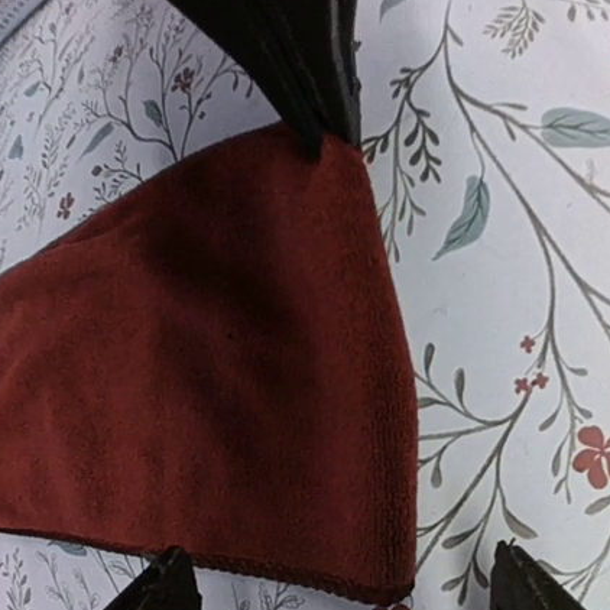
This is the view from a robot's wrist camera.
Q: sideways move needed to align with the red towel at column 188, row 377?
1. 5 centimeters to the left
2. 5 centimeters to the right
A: 1
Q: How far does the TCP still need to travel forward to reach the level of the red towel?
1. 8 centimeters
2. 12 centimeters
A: 1
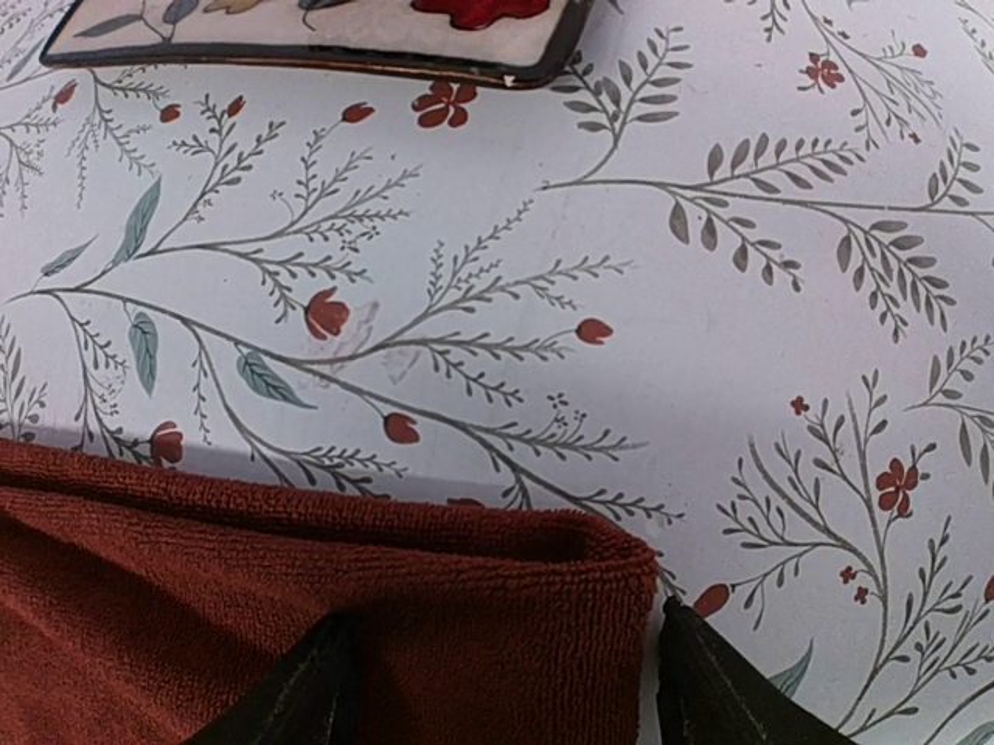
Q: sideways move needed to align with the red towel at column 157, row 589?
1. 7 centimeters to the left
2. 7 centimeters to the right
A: 1
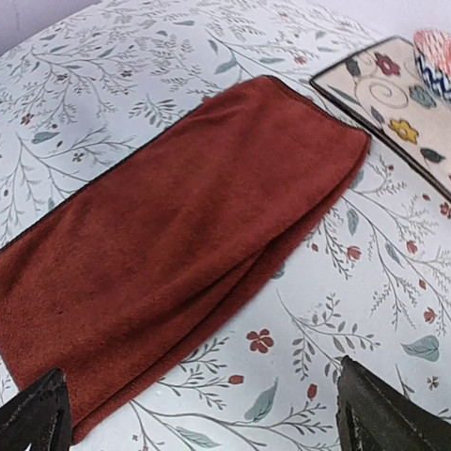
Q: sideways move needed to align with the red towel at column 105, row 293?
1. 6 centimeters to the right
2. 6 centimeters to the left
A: 2
